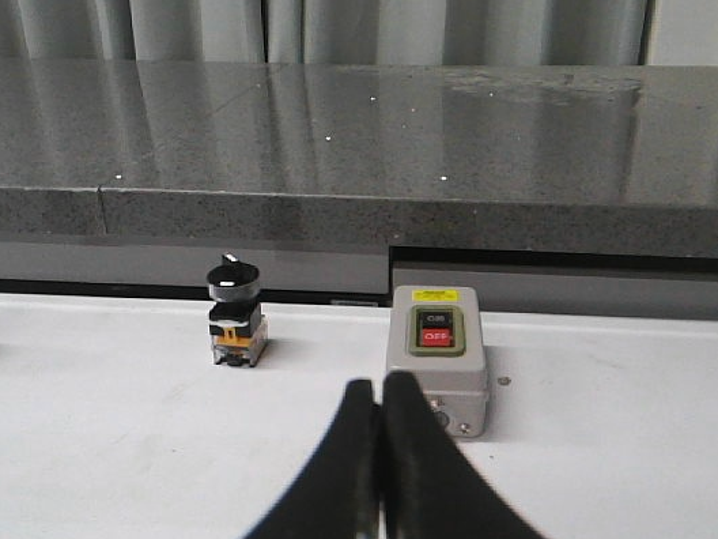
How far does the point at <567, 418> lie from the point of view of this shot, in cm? 41.2
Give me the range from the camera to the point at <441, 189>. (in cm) 50.5
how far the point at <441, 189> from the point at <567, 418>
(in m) 0.189
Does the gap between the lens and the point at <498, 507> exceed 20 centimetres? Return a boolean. false
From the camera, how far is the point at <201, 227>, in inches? 20.3
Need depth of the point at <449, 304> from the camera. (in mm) 434
